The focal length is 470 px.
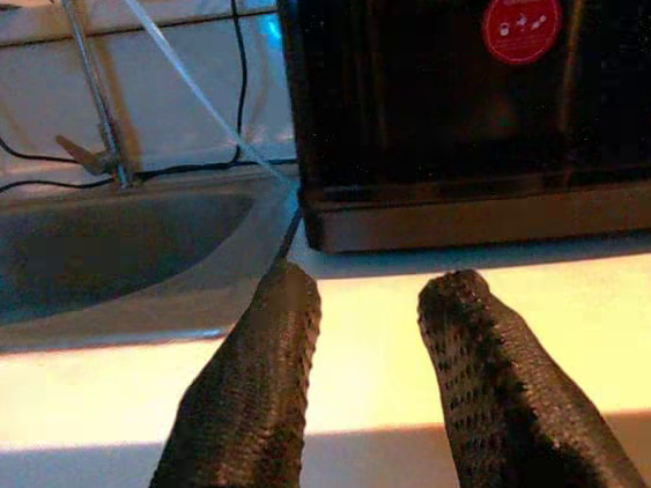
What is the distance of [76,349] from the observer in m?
0.21

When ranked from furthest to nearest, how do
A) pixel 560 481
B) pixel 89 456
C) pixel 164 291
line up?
pixel 164 291 > pixel 89 456 > pixel 560 481

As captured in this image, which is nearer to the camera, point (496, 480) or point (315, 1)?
point (496, 480)

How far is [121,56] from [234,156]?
177mm

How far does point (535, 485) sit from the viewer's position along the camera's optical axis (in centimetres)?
5.9

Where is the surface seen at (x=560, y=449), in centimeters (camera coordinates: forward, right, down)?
(5.6, 2.9, 2.6)

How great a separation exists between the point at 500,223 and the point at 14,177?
66.9cm

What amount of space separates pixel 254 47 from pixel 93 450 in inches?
19.58

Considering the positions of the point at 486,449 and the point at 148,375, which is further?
the point at 148,375

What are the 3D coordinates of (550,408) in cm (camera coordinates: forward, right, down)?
(6.0, 3.0, 2.2)

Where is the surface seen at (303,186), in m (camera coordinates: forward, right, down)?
(0.277, -0.013, -0.034)

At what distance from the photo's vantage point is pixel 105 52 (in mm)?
573

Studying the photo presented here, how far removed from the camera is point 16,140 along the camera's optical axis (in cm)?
63.2

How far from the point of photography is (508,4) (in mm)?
280

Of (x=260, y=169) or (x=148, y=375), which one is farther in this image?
(x=260, y=169)

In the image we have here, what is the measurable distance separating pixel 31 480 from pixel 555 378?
0.589ft

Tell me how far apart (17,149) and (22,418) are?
1.934 ft

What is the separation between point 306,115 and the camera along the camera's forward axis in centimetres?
27.8

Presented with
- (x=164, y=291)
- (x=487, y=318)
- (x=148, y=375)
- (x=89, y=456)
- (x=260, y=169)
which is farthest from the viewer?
(x=260, y=169)

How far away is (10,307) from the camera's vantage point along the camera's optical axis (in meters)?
0.60

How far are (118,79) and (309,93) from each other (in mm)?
412

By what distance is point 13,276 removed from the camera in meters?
0.59

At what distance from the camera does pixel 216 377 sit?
66 millimetres
